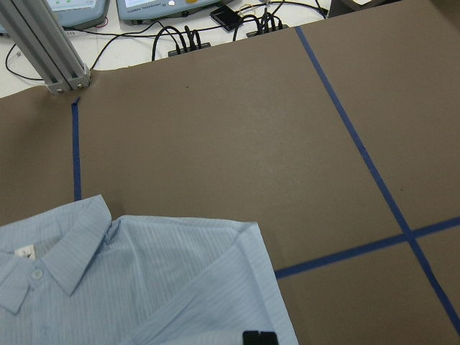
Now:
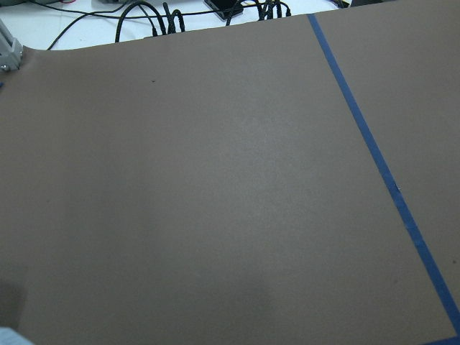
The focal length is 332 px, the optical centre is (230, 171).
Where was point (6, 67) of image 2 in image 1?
[80, 85]
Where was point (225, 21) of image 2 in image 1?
[230, 33]
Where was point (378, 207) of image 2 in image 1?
[351, 160]
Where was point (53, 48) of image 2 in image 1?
[96, 66]
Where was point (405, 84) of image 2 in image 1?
[368, 74]
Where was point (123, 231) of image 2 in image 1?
[183, 189]
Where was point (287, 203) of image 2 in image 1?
[290, 162]
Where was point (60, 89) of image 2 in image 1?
[121, 98]
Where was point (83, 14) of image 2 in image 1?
[115, 35]
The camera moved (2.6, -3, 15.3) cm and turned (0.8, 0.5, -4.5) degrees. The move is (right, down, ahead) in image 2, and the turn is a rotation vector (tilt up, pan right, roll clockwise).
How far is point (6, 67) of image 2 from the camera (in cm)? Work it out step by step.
Same point in image 1: (80, 85)
Lens distortion: small
Corrected for the turn = (80, 85) rotated by (-0.8, -0.5, 4.5) degrees = (84, 78)
Shift in x = 84 - 6 = 78 px
Pixels from centre = 84 - 230 = -146 px
Depth = (focal length * move right - pixels from centre * move ahead) / shift = (332 * 2.6 - (-146) * 15.3) / 78 = (863.2 - (-2233.8)) / 78 = 3097 / 78 = 39.7 cm
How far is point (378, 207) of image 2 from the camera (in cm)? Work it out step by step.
Same point in image 1: (351, 160)
Lens distortion: small
Corrected for the turn = (351, 160) rotated by (-0.8, -0.5, 4.5) degrees = (348, 174)
Shift in y = 174 - 207 = -33 px
Pixels from centre = 174 - 171 = 3 px
Depth = (focal length * move down - pixels from centre * move ahead) / shift = (332 * (-3) - 3 * 15.3) / (-33) = (-996 - 45.9) / (-33) = -1041.9 / (-33) = 31.6 cm
